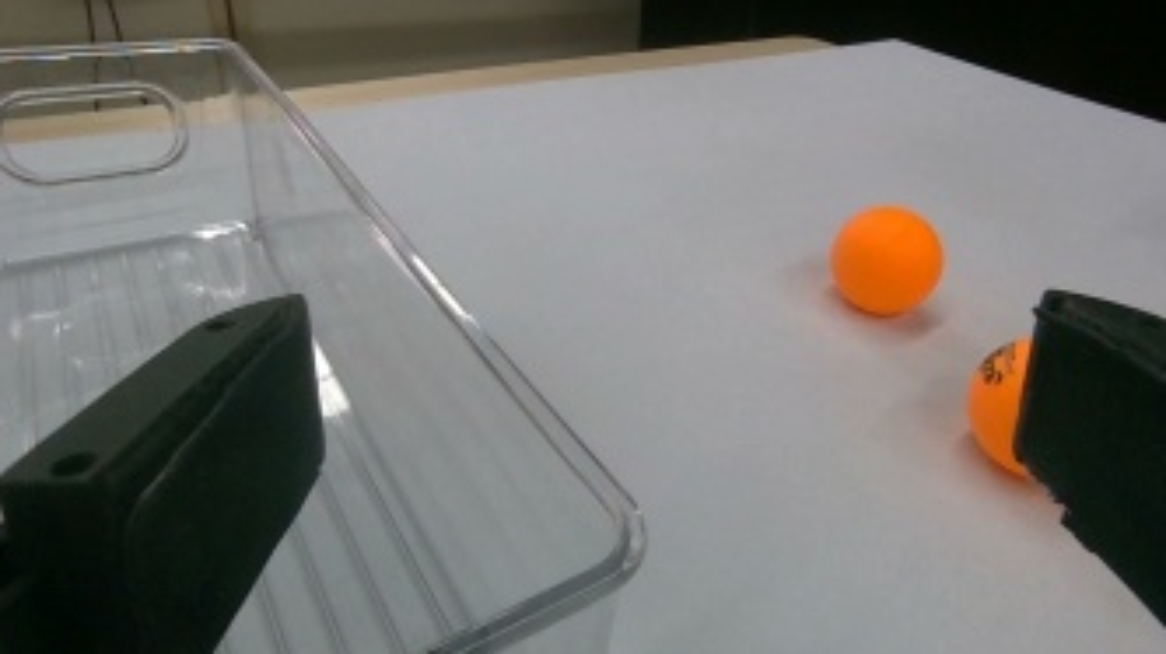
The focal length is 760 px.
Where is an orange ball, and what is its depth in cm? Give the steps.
Pixel: (887, 246)
Edges: (848, 298), (924, 221)
Size in pixels = √((924 − 848)² + (298 − 221)²) = 108 px
Real size ≈ 3.8 cm
Distance from the camera = focal length × real size / size in pixels = 760 × 3.8 / 108 = 26.7 cm
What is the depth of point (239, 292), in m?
0.262
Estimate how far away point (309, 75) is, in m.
1.518
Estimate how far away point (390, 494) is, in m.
0.191
